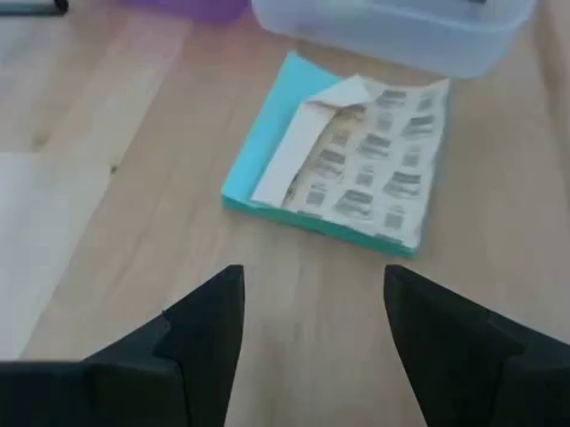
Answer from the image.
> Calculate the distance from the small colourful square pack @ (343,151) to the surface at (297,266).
2.0 inches
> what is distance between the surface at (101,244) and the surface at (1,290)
1.7 inches
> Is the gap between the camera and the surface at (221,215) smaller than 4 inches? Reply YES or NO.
NO
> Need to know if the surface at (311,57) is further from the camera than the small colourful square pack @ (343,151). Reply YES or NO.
YES
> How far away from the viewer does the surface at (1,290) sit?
6.0 inches
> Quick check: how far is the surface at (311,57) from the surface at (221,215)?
4.0 inches
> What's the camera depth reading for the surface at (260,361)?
4.9 inches
